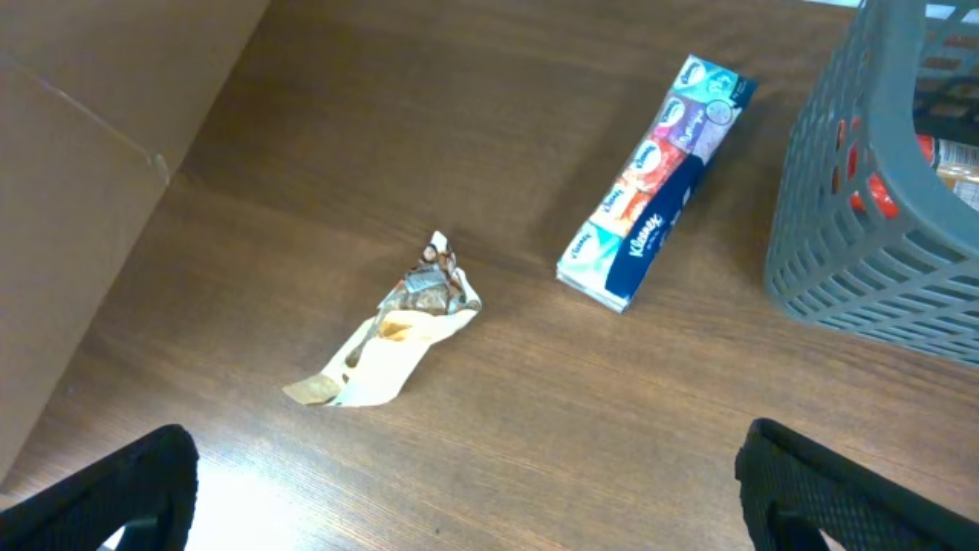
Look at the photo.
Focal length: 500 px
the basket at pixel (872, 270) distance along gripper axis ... 19.3 cm
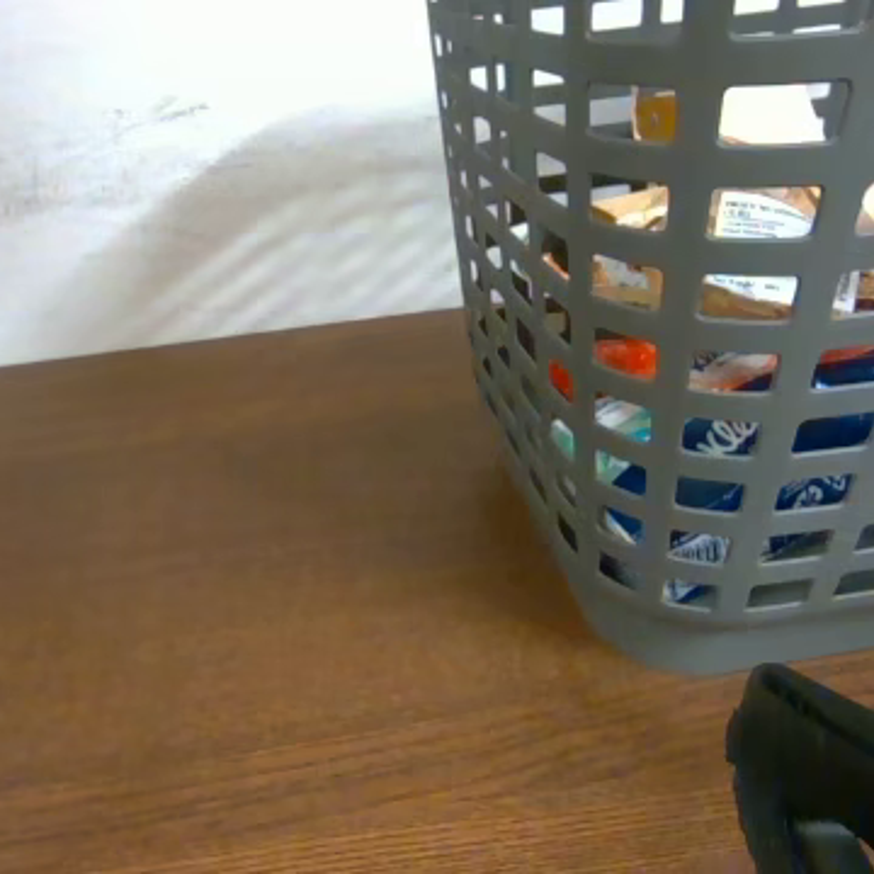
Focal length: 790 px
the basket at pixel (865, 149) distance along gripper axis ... 10.9 cm
